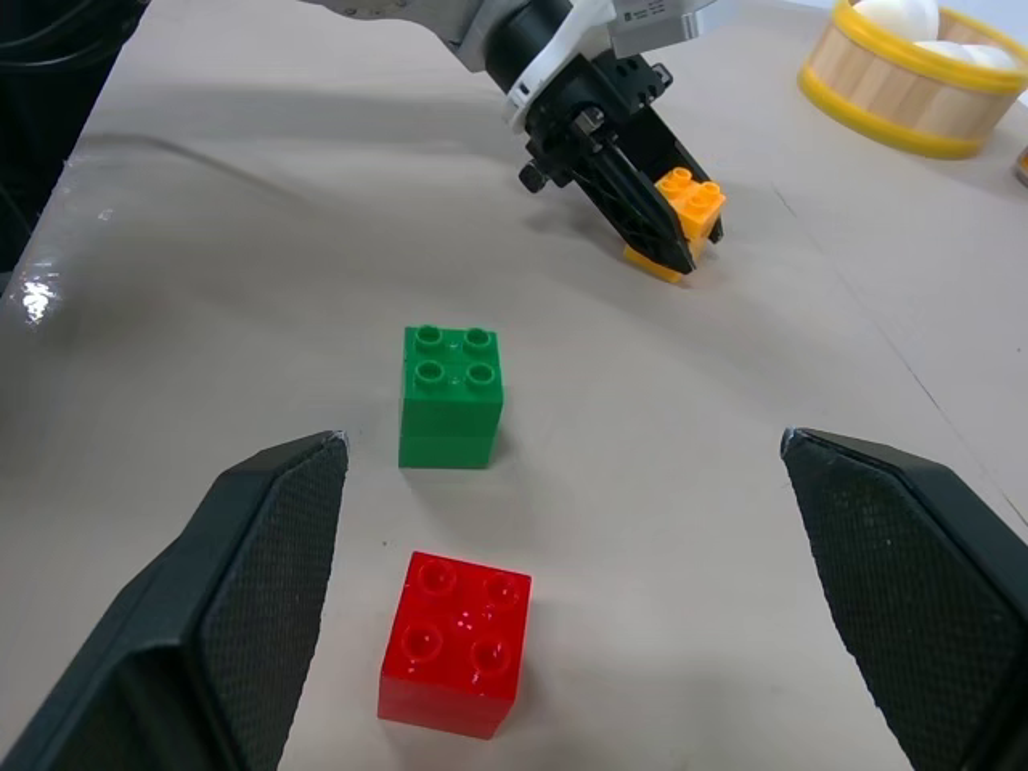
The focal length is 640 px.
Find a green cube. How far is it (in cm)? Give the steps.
Position in the image: (452, 410)
Endpoints: (449, 466), (454, 329)
Apparent size = √((454 - 449)² + (466 - 329)²) = 137 px
True size ≈ 4.6 cm
Distance = focal length · true size / apparent size = 640 · 4.6 / 137 = 21.5 cm
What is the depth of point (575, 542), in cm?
20.7
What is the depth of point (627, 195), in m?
0.290
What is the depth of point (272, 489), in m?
0.074
